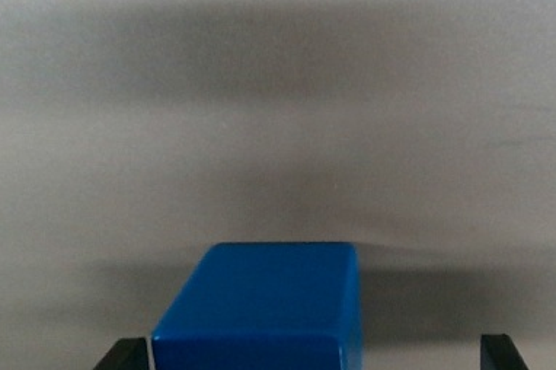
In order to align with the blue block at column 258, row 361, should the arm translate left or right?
The answer is left.
